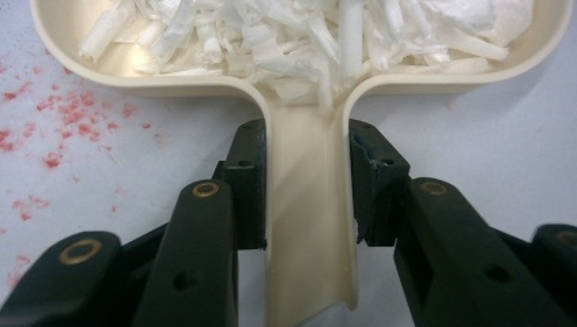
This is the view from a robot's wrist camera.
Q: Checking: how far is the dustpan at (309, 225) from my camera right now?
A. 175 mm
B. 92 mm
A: B
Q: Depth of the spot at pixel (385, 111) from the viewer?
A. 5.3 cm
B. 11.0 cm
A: B
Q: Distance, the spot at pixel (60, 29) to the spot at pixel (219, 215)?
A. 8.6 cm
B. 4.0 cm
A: A
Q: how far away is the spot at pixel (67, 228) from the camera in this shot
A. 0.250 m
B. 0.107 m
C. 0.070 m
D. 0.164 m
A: B
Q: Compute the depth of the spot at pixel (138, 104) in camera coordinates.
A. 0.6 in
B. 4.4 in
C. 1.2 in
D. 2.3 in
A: B
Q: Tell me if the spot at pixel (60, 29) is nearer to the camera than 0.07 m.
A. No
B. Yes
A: A
